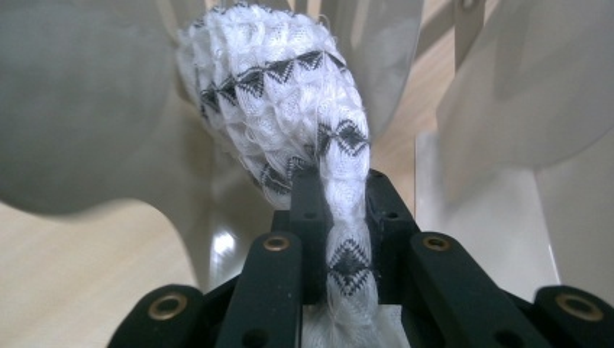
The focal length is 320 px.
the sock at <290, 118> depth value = 10 cm
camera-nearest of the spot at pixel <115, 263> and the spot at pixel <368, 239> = The spot at pixel <368, 239>
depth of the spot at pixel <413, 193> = 20 cm
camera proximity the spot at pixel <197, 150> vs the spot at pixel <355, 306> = The spot at pixel <355, 306>
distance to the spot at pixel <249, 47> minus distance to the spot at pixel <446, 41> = -8 cm
